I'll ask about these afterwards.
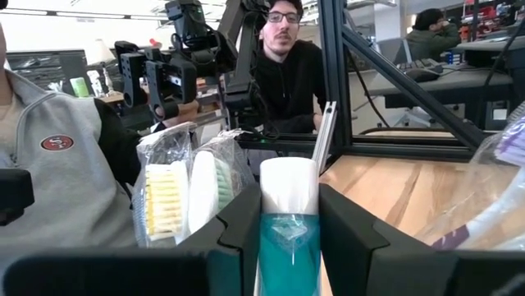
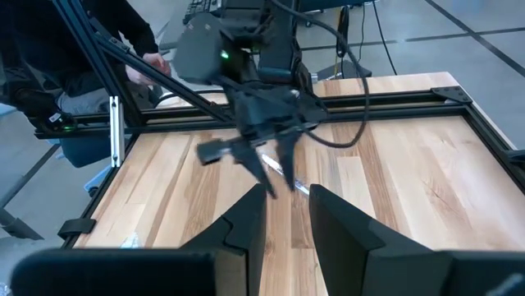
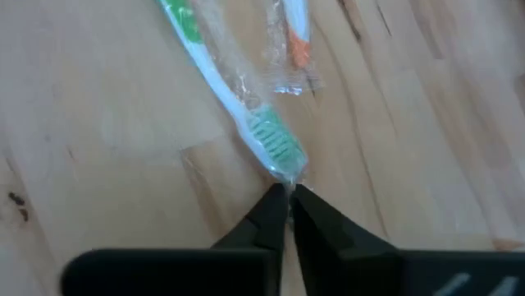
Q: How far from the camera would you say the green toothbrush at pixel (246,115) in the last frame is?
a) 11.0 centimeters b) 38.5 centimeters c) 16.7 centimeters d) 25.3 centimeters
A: a
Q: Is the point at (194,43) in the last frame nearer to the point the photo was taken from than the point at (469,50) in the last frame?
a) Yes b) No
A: a
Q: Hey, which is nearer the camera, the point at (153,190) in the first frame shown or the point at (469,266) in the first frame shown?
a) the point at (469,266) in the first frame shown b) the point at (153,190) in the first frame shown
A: a
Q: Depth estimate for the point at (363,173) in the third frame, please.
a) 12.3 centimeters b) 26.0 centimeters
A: a
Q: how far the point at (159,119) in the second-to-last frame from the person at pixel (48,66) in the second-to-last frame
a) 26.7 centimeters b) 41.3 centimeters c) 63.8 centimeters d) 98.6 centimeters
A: c
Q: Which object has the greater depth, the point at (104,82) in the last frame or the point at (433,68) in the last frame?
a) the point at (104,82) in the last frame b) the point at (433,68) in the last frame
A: b
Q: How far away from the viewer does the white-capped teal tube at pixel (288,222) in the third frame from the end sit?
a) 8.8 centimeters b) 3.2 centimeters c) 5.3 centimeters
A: a
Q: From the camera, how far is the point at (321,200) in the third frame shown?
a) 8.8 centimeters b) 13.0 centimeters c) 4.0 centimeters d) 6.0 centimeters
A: a
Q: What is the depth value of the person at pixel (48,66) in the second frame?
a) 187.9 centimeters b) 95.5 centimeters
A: b
